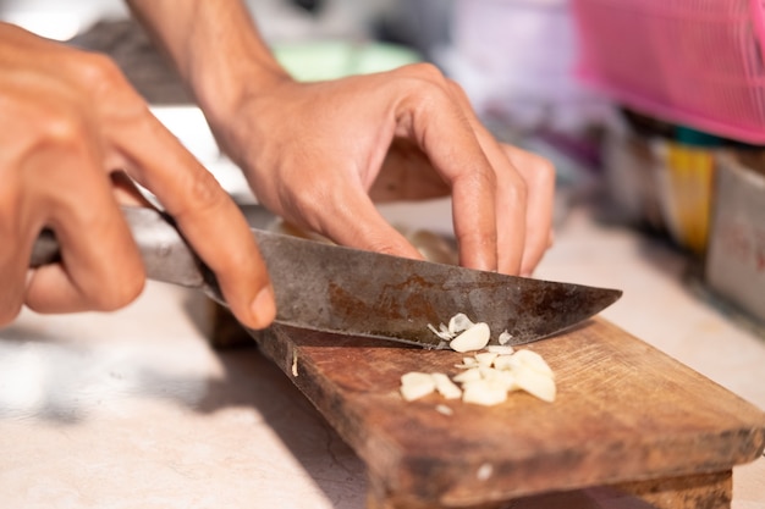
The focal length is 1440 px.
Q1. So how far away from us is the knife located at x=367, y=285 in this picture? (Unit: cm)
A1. around 66.9 cm

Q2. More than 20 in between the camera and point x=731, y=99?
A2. yep

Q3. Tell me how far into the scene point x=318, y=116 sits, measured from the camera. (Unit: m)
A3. around 0.756 m

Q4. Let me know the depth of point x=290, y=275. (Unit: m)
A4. around 0.666 m

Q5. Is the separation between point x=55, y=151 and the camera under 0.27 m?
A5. nope

